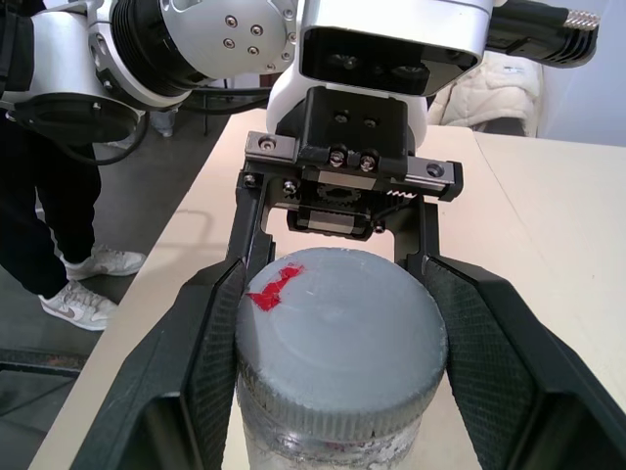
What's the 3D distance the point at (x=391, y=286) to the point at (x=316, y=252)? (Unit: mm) 22
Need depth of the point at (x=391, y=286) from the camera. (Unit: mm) 95
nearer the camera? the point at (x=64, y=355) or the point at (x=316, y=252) point at (x=316, y=252)
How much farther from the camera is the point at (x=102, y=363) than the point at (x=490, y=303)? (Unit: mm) 194
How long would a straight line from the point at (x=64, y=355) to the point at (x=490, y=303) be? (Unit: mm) 1113
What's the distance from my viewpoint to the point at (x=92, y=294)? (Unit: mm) 984
